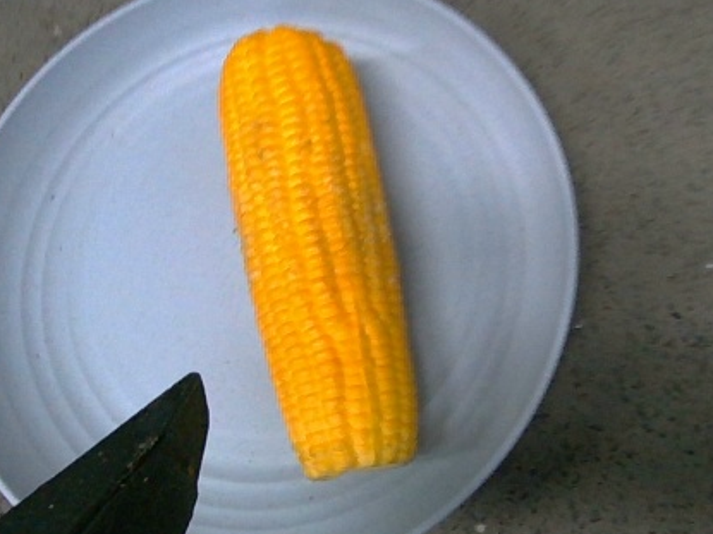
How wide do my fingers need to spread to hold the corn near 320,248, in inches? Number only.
1.9
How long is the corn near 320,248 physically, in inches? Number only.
5.8
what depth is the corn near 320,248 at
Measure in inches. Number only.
8.1
